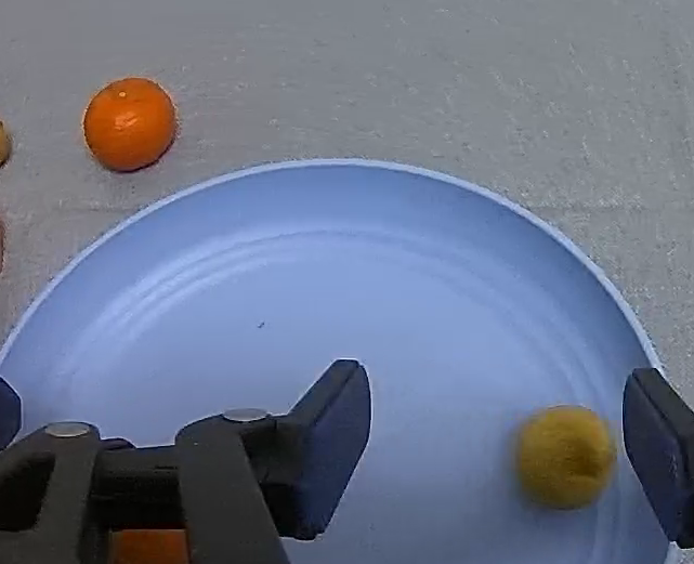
how far is the point at (418,462) from the point at (524,92) in real life
I need it in inches.

6.0 inches

Tell me which of the point at (30,378) and the point at (693,453) sits nearer to the lens.

the point at (693,453)

how far the point at (693,453) from the point at (30,378)
I need it in inches.

8.2 inches

